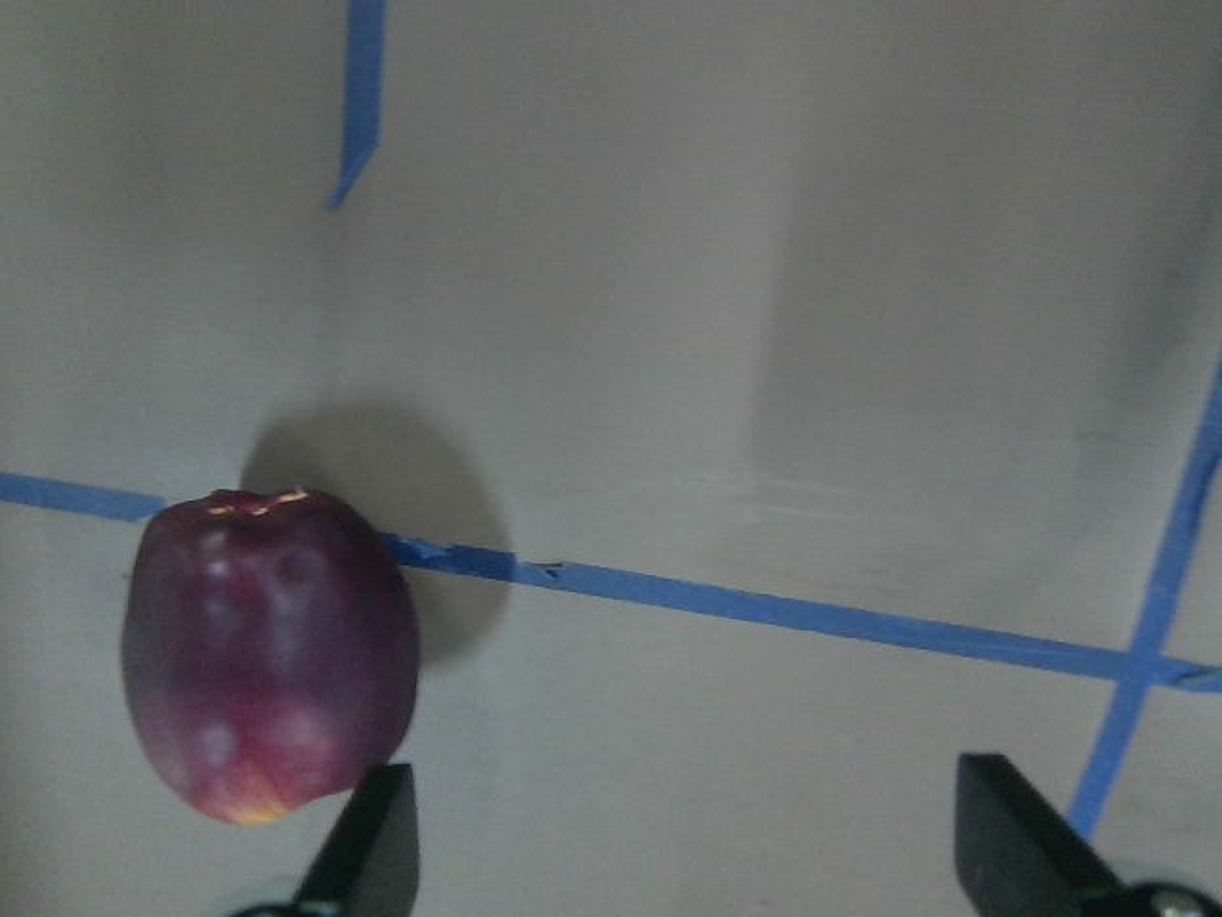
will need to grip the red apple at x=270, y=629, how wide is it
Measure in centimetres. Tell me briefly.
Edge to edge, the red apple at x=270, y=629 spans 7.6 cm.
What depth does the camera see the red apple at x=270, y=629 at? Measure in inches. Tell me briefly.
The depth of the red apple at x=270, y=629 is 8.7 in.
